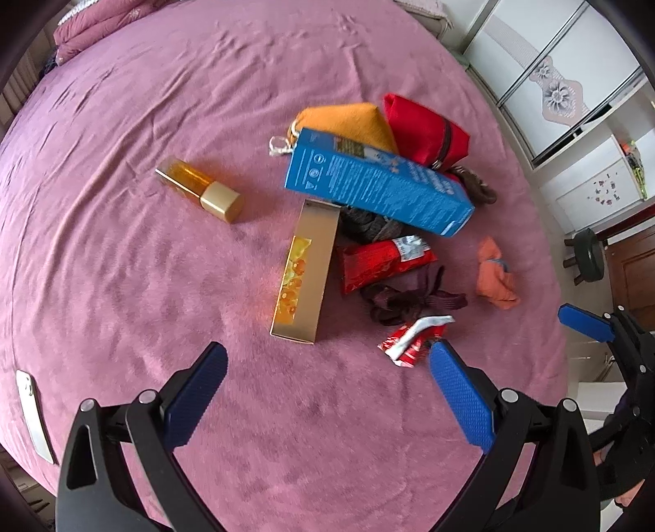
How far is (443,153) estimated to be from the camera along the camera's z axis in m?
0.226

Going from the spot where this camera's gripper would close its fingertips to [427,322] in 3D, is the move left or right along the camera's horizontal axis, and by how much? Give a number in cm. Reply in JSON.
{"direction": "right", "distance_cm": 7.4}

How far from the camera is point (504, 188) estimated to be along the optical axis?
0.329m

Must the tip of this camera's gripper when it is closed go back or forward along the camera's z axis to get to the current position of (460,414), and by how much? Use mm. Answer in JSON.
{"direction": "back", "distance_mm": 53}

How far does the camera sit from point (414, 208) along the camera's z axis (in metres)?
0.212

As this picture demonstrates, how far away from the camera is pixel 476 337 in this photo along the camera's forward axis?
251mm

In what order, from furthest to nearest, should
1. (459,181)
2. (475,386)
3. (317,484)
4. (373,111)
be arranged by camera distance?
(459,181) > (317,484) > (373,111) > (475,386)

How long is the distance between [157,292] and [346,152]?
221 mm

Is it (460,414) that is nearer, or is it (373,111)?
(460,414)

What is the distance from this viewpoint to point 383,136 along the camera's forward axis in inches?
7.75

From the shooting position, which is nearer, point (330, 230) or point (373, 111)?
point (373, 111)

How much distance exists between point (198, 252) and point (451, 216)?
0.821ft

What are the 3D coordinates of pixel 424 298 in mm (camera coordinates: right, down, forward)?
(95, 25, 236)

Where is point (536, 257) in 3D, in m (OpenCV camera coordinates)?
(0.343, -0.026, 0.310)

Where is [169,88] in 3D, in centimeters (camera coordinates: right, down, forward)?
(-27.1, -31.4, 27.4)

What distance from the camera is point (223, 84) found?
288 mm

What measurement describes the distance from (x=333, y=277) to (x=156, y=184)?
23.9 centimetres

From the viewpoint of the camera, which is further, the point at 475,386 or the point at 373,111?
the point at 373,111

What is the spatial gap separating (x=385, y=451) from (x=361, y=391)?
77 millimetres

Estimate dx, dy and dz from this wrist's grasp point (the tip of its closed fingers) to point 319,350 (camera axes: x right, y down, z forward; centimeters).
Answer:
(-0.8, 3.6, 9.3)

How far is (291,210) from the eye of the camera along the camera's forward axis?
25.5cm

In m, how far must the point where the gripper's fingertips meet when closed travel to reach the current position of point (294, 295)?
0.074

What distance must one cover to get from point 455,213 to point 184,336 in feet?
0.930

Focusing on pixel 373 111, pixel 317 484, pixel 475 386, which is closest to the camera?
pixel 475 386

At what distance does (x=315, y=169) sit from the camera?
18.9 centimetres

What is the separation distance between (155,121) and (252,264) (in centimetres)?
28.5

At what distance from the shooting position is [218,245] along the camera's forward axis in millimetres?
234
